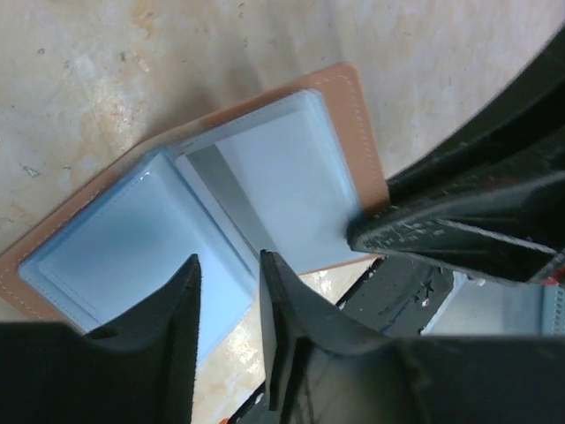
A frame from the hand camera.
Along the line the hand is pointing, how far ahead of the fingertips does the brown cover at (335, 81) lie? A rough figure will do. Tell me briefly. Answer: I'd say 37 millimeters.
Left or right of the gripper: the brown cover? Tell me briefly. Answer: For the brown cover, it's right.
